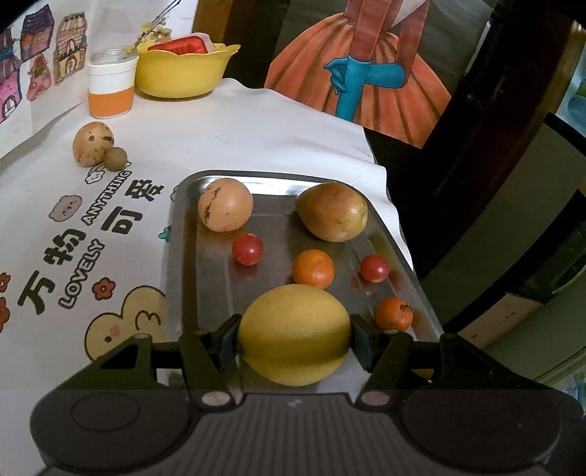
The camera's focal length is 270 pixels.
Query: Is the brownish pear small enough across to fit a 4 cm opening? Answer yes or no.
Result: no
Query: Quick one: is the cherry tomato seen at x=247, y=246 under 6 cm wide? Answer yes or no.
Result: yes
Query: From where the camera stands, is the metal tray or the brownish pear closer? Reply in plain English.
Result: That would be the metal tray.
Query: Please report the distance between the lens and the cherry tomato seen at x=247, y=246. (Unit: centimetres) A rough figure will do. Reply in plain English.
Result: 20 cm.
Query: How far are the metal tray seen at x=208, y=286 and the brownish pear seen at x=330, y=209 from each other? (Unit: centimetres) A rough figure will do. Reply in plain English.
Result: I get 12 cm.
